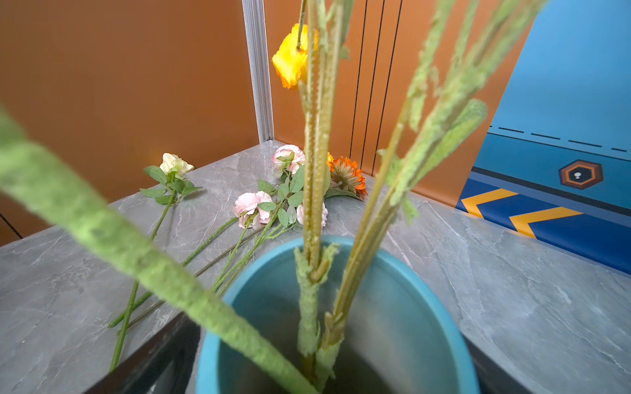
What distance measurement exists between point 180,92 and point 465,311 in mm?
707

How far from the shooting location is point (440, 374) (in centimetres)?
6.4

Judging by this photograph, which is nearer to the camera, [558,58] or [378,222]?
[378,222]

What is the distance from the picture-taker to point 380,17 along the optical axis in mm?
447

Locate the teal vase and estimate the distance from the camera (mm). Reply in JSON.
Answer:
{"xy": [427, 290], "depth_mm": 74}

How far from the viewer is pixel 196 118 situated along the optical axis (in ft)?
2.012

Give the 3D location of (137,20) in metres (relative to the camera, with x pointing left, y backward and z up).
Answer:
(0.354, -0.461, 0.331)

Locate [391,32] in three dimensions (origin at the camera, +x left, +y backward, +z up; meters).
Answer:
(-0.168, -0.443, 0.296)

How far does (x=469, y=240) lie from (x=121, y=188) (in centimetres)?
75.5

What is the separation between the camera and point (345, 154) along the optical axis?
636 millimetres

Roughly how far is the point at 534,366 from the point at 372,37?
21.47 inches

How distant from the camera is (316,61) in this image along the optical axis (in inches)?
2.49

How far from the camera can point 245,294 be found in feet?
0.248

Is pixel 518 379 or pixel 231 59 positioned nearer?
pixel 518 379

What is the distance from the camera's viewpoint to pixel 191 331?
8.9 centimetres

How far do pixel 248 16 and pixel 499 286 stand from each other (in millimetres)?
796

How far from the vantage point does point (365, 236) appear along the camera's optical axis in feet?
0.238

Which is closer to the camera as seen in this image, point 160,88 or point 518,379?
point 518,379
